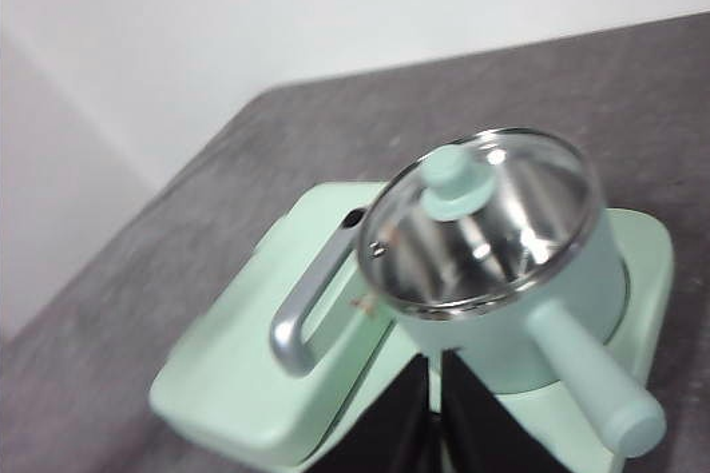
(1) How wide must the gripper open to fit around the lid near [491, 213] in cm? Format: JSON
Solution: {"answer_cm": 9.4}
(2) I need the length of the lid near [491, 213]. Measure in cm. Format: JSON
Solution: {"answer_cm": 14.7}
